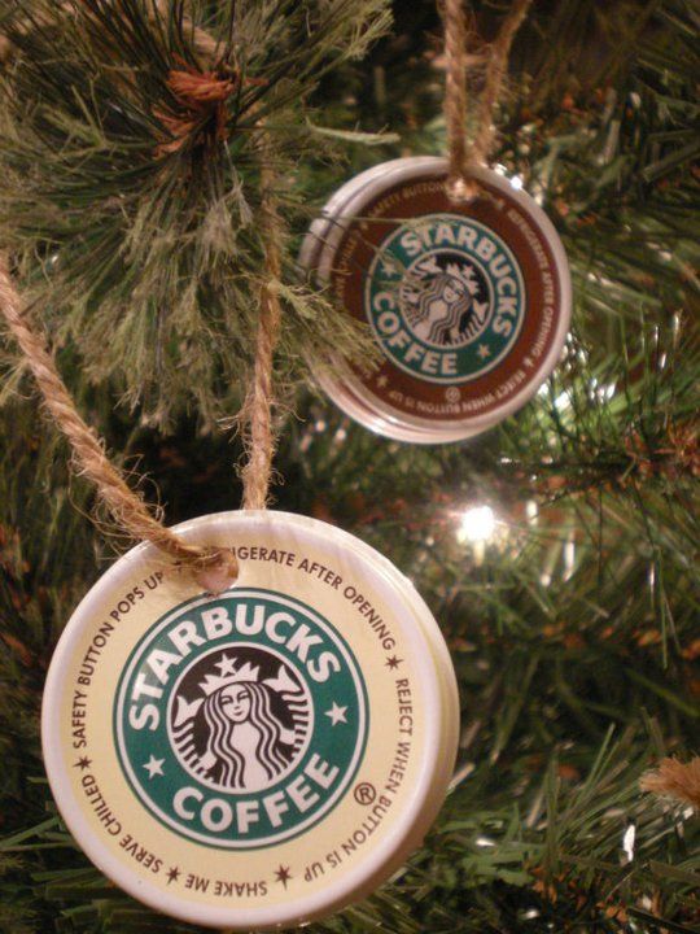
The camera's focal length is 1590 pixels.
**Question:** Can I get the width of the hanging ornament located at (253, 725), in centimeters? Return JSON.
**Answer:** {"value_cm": 4.6}

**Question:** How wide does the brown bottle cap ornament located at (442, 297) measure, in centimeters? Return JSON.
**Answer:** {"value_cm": 3.8}

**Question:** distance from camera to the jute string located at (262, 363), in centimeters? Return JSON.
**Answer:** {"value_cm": 18.6}

